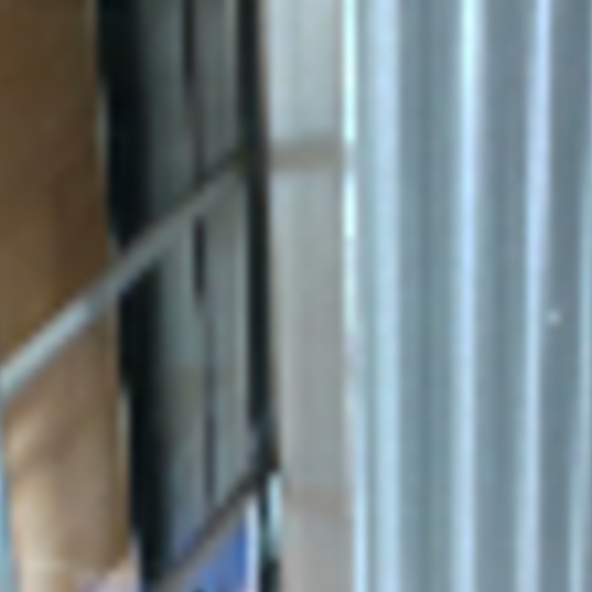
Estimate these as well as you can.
* **camera range to the surface at column 59, row 166:** 0.216 m.
* **the surface at column 59, row 199 / the surface at column 59, row 166 distance:** 0.004 m.
* **the surface at column 5, row 102 to the surface at column 16, row 37 dist:** 0.008 m.
* **the surface at column 59, row 199 depth value:** 0.217 m.
